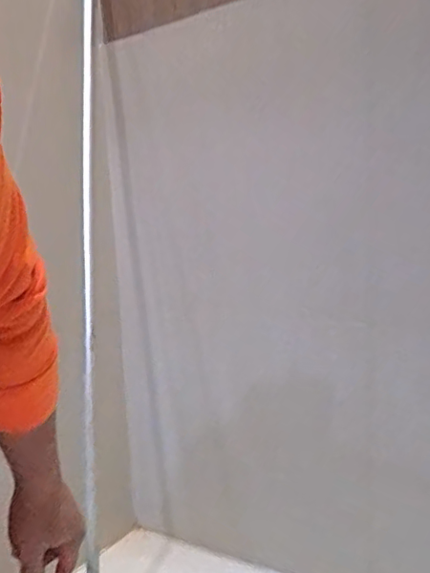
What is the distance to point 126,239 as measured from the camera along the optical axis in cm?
126.6

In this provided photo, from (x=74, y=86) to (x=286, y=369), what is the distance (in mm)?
687

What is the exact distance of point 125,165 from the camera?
1219 millimetres

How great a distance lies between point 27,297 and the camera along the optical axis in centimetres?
36.6

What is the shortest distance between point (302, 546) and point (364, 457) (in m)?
0.26

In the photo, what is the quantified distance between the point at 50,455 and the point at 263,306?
68.3 centimetres

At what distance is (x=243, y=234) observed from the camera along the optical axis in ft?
3.55

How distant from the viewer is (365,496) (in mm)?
1132

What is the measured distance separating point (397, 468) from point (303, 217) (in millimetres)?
532

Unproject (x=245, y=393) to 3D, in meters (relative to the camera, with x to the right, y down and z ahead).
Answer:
(0.065, 0.235, 1.225)

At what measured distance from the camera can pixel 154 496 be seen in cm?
133.3

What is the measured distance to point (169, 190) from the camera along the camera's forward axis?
1.17m

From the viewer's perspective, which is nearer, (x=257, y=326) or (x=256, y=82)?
(x=256, y=82)

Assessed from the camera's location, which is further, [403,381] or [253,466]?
[253,466]

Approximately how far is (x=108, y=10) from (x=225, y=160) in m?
0.43

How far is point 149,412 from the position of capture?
1.34m

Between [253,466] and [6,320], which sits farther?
[253,466]

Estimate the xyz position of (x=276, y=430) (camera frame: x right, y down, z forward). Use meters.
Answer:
(0.132, 0.310, 1.208)

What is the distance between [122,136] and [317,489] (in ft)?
2.80

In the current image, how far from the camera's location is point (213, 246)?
3.749 ft

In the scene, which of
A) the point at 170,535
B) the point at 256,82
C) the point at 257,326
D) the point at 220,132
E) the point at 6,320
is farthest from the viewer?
the point at 170,535

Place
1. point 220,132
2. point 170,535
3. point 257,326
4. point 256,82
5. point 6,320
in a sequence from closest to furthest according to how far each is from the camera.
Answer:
point 6,320
point 256,82
point 220,132
point 257,326
point 170,535

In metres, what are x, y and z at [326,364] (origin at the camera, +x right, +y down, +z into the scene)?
(0.213, 0.151, 1.096)
